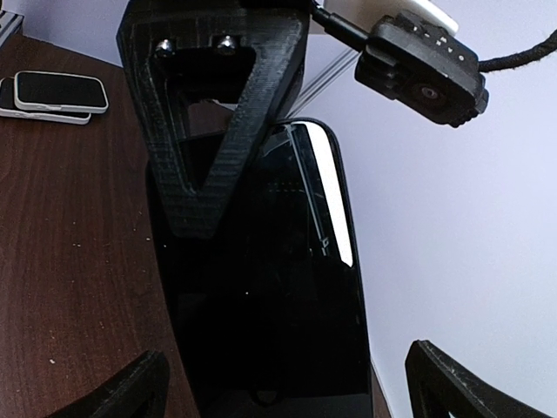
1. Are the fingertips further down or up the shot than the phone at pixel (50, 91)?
down
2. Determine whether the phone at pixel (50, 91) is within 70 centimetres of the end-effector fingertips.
yes
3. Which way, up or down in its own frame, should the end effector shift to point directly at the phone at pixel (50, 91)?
up
